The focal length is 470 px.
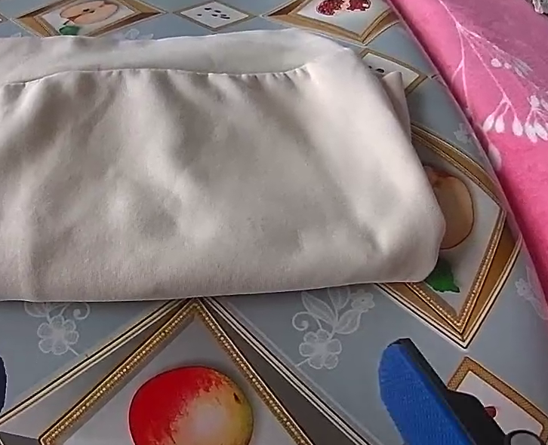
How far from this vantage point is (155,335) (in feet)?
0.728

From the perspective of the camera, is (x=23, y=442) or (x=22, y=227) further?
(x=22, y=227)

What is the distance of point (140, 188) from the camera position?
9.58 inches

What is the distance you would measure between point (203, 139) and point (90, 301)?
12.0 cm

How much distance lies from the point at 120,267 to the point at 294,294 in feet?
0.310

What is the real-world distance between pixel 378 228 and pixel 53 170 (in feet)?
0.604

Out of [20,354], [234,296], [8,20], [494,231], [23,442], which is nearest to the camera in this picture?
[23,442]

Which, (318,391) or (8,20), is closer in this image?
(318,391)

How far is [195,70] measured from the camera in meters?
0.342

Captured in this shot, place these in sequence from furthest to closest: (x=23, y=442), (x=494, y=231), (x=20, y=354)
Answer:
1. (x=494, y=231)
2. (x=20, y=354)
3. (x=23, y=442)

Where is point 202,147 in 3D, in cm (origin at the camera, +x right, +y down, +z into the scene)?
(-4.2, -4.5, 27.2)

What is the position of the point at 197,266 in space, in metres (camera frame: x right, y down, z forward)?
(-0.036, 0.021, 0.219)

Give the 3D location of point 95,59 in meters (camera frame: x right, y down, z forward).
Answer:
(-0.132, -0.125, 0.318)

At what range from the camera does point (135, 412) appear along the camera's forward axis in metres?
0.193

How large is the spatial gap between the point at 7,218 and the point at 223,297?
0.404 feet

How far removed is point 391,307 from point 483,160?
15.3 centimetres

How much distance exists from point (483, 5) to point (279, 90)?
412mm

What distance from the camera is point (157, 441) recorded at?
0.186 meters

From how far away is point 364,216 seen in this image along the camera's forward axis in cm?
25.5

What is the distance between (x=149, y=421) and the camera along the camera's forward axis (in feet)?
0.629

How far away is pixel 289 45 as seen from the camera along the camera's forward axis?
372 millimetres

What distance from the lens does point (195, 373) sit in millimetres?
212

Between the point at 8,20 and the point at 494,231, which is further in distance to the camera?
the point at 8,20
